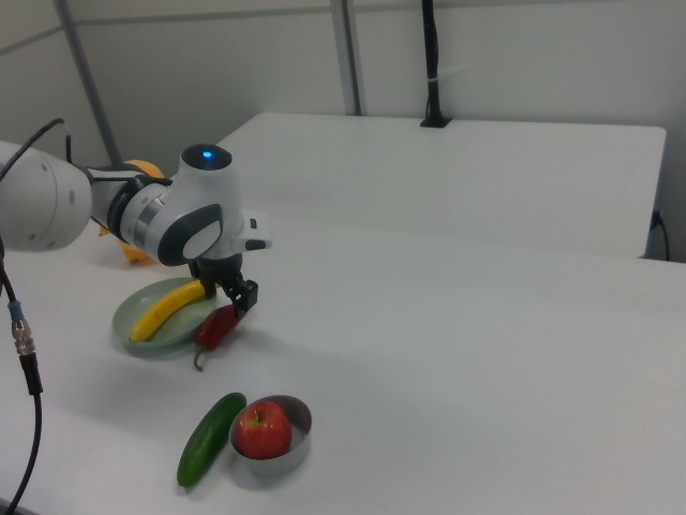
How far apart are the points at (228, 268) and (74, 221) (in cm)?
38.2
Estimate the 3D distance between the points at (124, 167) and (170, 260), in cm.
15.7
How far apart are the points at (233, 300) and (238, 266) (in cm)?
7.8
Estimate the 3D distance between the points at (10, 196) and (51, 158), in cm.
8.4
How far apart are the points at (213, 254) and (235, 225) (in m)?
0.060
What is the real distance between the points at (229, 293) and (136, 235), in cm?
25.1
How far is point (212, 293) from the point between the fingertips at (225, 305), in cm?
3.3
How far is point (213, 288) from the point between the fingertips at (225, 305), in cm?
3.8
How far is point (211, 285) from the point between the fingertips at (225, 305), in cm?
4.3
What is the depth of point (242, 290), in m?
1.080
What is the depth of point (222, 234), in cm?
98.4
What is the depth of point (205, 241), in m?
0.921
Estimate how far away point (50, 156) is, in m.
0.686
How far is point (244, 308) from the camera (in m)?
1.112
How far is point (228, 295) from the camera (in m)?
1.108
